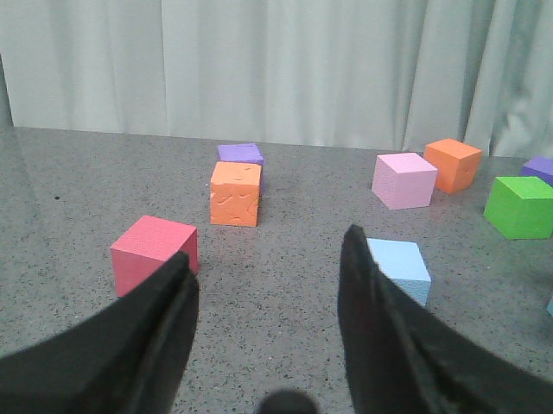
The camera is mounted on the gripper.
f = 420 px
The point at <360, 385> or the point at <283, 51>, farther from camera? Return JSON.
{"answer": "point at <283, 51>"}

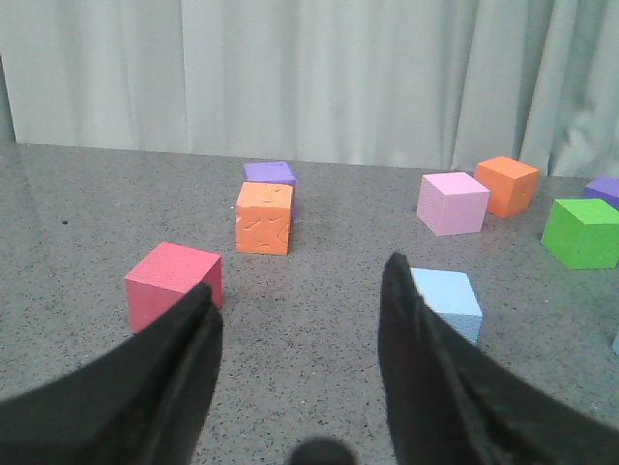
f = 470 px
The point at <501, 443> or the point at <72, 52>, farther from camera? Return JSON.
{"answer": "point at <72, 52>"}

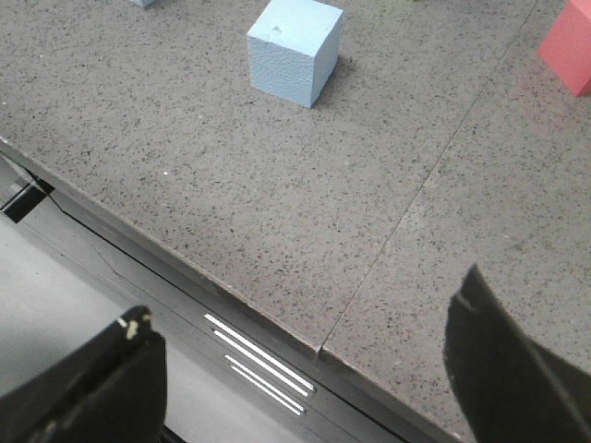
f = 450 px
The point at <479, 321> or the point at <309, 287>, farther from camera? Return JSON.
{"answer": "point at <309, 287>"}

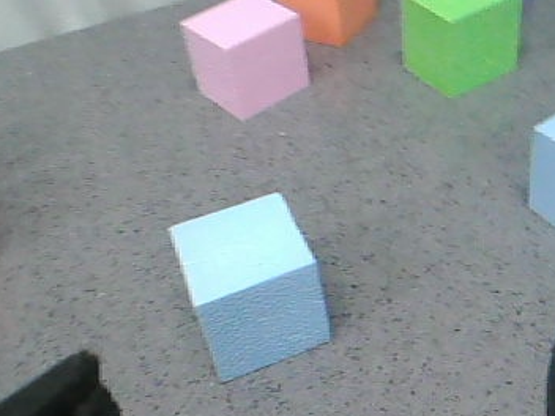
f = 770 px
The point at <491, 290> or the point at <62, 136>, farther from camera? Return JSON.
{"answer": "point at <62, 136>"}

